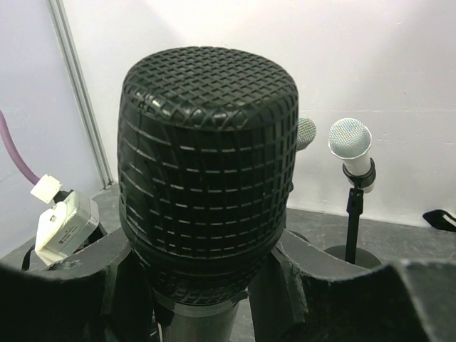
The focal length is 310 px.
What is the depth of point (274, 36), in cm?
64.2
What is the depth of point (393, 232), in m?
0.623
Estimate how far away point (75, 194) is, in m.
0.258
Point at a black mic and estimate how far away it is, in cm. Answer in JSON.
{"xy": [209, 97], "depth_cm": 6.1}
